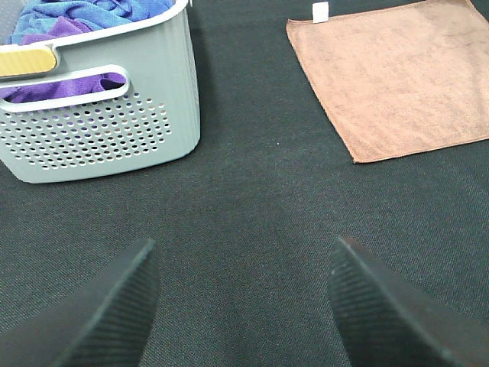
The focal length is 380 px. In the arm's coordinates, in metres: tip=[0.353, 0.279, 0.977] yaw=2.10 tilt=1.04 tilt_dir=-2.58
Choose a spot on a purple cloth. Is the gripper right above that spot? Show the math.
Purple cloth: pixel (68, 85)
Where the gripper would land: below the image
Error right in the image ≈ -0.173 m
Error up in the image ≈ 0.243 m
Image right, in the arm's axes = (cos(yaw), sin(yaw)) = (cos(2.10), sin(2.10)) = (-0.505, 0.863)
Image up, in the arm's axes = (-sin(yaw), cos(yaw)) = (-0.863, -0.505)
Move = error right × image right + error up × image up = -0.173 × (-0.505, 0.863) + 0.243 × (-0.863, -0.505) = (-0.122, -0.272) m
New position = tip + move = (0.353, 0.279) + (-0.122, -0.272) = (0.231, 0.007) m
Distance to move = √((-0.122)² + (-0.272)²) = 0.298 m
Lined up (within 0.02 m)? 0.298 ≥ 0.02, so no
